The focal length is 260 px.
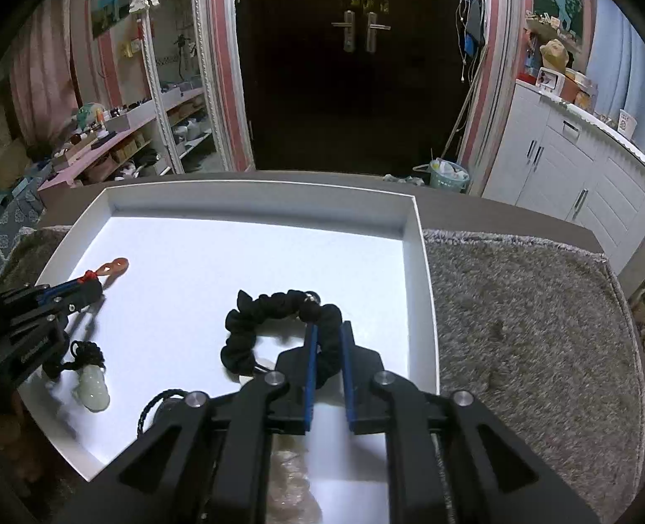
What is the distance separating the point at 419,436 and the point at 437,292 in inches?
5.43

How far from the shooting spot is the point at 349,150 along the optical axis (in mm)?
1610

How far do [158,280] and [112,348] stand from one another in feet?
0.224

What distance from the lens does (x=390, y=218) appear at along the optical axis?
0.647 ft

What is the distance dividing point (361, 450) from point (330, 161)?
1.776 meters

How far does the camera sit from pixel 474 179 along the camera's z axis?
1318 mm

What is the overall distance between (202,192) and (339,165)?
1.629 metres

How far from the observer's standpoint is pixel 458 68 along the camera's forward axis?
3.379 ft

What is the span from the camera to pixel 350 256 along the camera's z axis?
18.9 cm

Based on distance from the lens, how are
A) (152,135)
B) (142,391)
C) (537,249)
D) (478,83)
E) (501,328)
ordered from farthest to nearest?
1. (152,135)
2. (478,83)
3. (537,249)
4. (501,328)
5. (142,391)

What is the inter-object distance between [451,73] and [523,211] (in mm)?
1424

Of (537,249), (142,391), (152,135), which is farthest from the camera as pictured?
(152,135)

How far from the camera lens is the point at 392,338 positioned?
0.147 metres

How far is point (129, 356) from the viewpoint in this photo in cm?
13.1

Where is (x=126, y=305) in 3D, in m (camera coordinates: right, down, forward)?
(-0.155, 0.034, 0.158)

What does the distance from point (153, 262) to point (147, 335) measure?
70 millimetres

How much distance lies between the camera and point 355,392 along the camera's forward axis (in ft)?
0.230

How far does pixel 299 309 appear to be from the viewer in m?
0.131

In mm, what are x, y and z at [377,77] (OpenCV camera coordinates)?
(318, -1082, 1203)

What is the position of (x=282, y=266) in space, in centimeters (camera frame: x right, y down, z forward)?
(-2.9, 0.3, 18.3)

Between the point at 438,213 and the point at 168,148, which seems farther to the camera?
the point at 168,148

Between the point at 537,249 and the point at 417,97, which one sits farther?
the point at 417,97
